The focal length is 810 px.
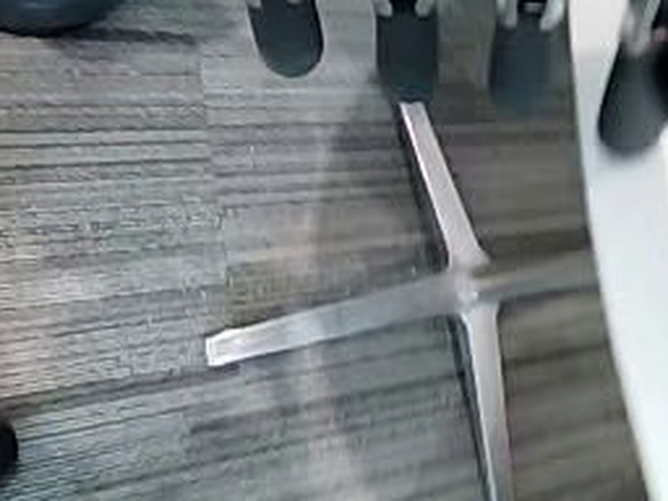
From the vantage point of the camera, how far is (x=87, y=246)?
0.638 m

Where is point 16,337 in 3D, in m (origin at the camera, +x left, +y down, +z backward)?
(0.204, 0.057, -0.623)

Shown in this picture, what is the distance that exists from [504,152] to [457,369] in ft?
0.647

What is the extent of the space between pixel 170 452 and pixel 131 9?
0.327 meters

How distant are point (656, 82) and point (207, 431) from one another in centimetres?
60.7

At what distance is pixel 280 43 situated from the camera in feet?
0.653

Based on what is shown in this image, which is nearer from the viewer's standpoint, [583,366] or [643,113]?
[643,113]

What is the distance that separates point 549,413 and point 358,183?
26.4 centimetres

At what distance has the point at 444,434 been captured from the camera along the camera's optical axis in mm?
686

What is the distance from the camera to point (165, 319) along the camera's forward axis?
25.42 inches

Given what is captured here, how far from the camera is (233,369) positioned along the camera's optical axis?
65.4 centimetres

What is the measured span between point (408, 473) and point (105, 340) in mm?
249

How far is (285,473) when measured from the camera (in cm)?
65.6

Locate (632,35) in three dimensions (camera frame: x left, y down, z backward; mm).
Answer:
(-52, -38, -137)

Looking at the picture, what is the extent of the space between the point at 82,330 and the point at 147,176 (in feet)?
0.384

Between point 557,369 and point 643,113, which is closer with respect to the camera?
point 643,113

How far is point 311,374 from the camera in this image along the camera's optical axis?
2.182 feet

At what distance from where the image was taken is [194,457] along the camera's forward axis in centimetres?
64.2

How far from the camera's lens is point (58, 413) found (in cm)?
62.5

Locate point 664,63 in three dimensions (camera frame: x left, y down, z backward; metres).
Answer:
(-0.029, -0.017, -0.068)
